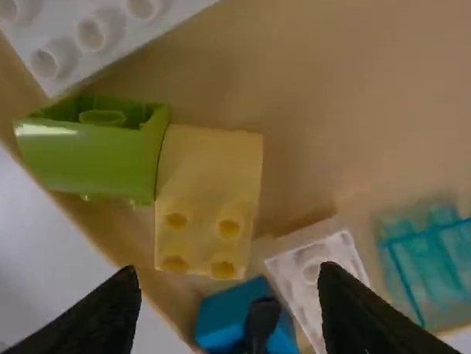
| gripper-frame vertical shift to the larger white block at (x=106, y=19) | 7.3 centimeters up |
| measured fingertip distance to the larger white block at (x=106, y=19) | 8.5 centimeters |
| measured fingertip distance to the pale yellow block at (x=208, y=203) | 2.5 centimeters |
